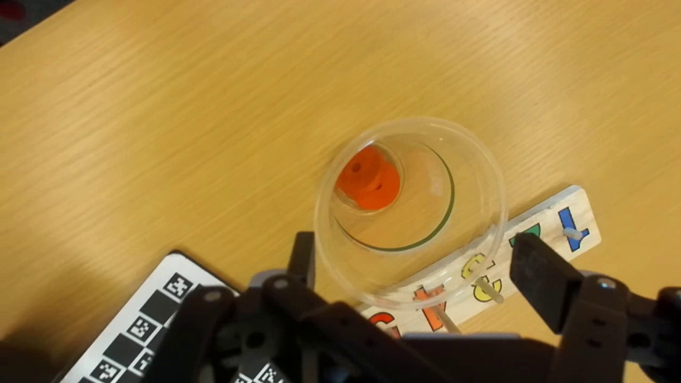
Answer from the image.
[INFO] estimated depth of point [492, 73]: 286 mm.
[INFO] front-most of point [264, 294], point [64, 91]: Point [264, 294].
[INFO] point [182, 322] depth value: 98 mm.
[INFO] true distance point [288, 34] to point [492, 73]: 149 mm.
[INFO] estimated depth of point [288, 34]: 258 mm.
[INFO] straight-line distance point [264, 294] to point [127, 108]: 201 mm.
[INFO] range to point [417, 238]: 306 mm.
